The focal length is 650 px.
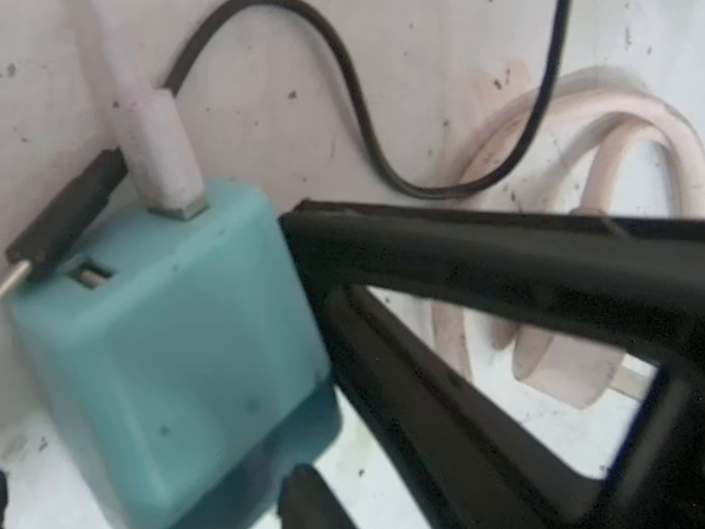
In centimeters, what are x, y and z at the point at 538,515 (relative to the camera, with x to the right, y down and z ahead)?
(2.5, 3.4, 12.0)

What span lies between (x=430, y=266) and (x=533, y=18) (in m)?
0.12

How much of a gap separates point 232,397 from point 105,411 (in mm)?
20

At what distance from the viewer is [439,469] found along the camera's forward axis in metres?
0.12

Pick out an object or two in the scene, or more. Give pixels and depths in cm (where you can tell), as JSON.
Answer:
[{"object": "loose black cable", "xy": [56, 233]}, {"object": "teal charger block", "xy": [172, 374], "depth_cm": 9.2}, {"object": "white cable", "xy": [168, 153]}]

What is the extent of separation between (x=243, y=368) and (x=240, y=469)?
0.01m

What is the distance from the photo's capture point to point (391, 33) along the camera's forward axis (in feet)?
0.52

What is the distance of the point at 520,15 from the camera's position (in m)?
0.20

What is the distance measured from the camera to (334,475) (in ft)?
0.55

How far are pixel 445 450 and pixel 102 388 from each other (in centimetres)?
5.7

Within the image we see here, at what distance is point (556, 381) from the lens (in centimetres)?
19.4

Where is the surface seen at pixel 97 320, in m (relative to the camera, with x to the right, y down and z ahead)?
(-0.034, 0.007, 0.084)

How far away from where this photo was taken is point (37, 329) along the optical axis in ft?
0.28

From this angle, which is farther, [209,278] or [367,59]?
[367,59]

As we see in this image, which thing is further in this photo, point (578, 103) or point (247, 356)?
point (578, 103)

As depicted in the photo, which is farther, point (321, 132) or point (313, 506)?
point (321, 132)

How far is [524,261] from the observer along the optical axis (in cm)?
10.2

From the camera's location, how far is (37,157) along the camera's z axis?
95mm
